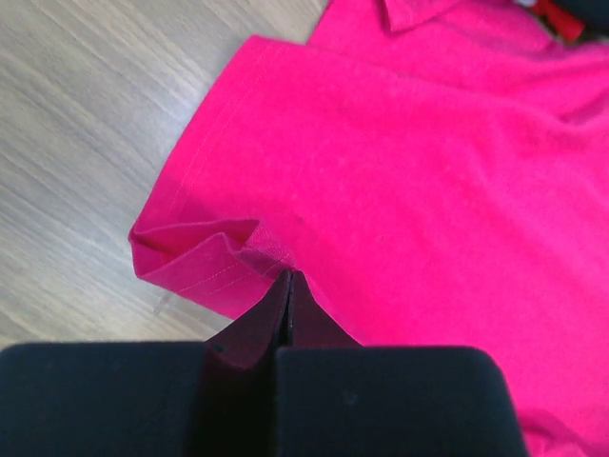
* **sensor-to-point (137, 187) distance:** 23.3cm
* **point (579, 164) camera depth:** 29.6cm
* **point (98, 29) to point (250, 172) straight line:** 12.2cm
* **lens-to-point (551, 178) distance:** 29.2cm
* **point (250, 172) distance to camera:** 24.3cm
* **point (315, 267) to point (137, 187) straight line:** 12.7cm
